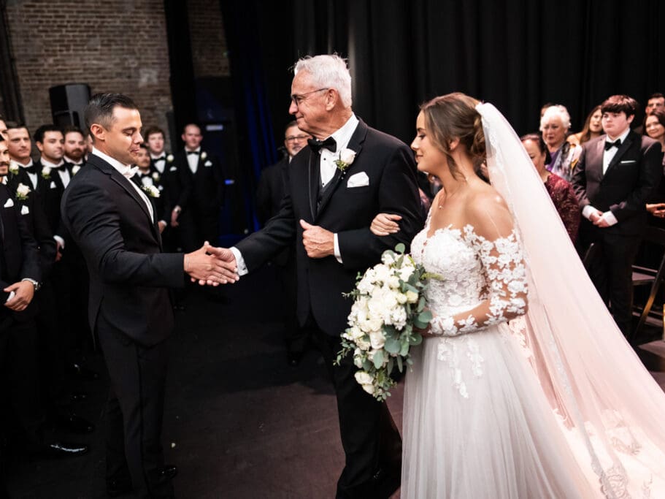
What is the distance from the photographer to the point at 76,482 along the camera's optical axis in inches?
109

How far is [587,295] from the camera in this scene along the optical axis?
2.07 metres

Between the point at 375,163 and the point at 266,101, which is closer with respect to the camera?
the point at 375,163

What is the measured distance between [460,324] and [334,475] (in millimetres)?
1300

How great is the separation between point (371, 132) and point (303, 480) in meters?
1.76

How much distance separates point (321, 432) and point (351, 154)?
5.90ft

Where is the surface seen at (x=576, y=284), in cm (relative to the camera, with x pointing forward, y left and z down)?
(204, -94, 13)

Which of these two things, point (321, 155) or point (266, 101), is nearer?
point (321, 155)

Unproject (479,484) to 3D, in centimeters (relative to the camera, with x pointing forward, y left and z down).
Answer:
(179, -50, 79)

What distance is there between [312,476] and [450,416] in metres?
1.14

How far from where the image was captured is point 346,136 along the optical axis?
2.19 meters

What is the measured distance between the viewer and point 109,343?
87.3 inches

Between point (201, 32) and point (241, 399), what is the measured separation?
27.4ft

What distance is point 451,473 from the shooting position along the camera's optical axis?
184 cm

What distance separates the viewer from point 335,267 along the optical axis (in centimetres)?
219

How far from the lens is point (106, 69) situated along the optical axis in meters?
8.79

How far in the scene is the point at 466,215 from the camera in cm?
185

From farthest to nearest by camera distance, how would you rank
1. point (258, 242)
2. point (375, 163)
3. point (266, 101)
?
point (266, 101), point (258, 242), point (375, 163)

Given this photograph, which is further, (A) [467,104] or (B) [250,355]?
(B) [250,355]

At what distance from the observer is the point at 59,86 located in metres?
7.29

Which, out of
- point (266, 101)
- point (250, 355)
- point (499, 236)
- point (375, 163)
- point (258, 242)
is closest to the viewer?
point (499, 236)

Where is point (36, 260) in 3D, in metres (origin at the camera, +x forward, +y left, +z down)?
(2.86, 1.63, 0.06)

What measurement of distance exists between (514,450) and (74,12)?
9478 millimetres
